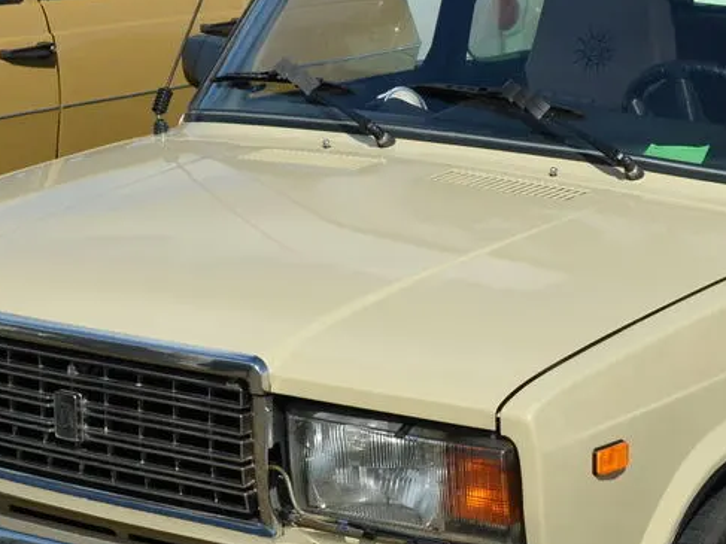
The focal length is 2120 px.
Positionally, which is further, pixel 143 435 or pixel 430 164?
pixel 430 164

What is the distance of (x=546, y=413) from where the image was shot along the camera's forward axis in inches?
134

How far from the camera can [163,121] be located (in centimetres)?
538

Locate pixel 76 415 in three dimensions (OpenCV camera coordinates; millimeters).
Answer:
(-509, 256, 3846)

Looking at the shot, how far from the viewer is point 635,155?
14.7 ft

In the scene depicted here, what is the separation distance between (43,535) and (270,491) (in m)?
0.53

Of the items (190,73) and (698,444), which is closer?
(698,444)

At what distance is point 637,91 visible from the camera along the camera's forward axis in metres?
4.59

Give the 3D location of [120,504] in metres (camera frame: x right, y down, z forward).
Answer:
(-0.43, 0.41, 3.83)

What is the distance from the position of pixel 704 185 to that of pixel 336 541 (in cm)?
126

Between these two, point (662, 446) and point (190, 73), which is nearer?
point (662, 446)

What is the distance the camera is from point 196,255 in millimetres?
4019

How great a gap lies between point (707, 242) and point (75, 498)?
1299mm

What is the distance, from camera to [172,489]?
378 centimetres

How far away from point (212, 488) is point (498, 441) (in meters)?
0.56

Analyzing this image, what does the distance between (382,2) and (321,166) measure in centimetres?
68

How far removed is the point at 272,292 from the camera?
3.79m

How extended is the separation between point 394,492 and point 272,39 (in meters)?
1.89

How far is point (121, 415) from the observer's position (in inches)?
149

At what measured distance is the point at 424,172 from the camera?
4.57 meters

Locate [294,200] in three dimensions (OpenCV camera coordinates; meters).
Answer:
(-0.14, -0.15, 4.39)
